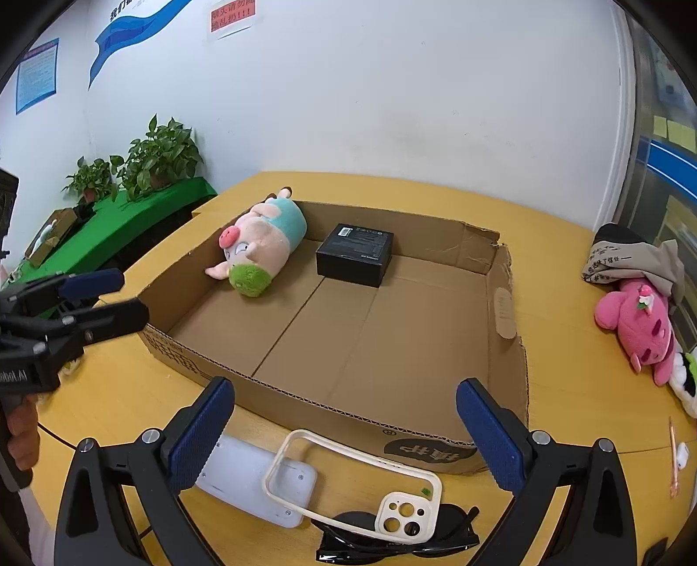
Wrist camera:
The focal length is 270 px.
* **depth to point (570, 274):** 43.8 cm
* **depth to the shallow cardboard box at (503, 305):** 26.7 cm
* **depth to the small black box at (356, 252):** 39.0 cm
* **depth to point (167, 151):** 83.0 cm
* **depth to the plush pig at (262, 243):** 35.4 cm
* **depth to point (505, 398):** 20.4 cm
